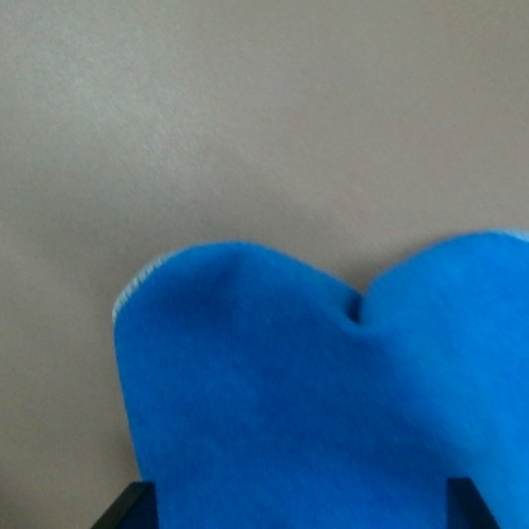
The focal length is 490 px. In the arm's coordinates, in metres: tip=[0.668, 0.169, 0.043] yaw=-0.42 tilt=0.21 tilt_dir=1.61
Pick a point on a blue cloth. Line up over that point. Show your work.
Blue cloth: at (305, 412)
Where the gripper would land: (314, 465)
Error right in the image: about -0.003 m
Error up in the image: about 0.021 m
Image right, in the arm's axes = (cos(yaw), sin(yaw)) = (cos(-0.42), sin(-0.42)) = (0.913, -0.408)
Image up, in the arm's axes = (-sin(yaw), cos(yaw)) = (0.408, 0.913)
Move = error right * image right + error up * image up = -0.003 * (0.913, -0.408) + 0.021 * (0.408, 0.913) = (0.006, 0.020) m
Target = tip + move = (0.668, 0.169) + (0.006, 0.020) = (0.674, 0.189) m
Distance to move = sqrt(0.006^2 + 0.020^2) = 0.021 m
Lined up before moving (within 0.02 m)? 0.021 >= 0.02, so no
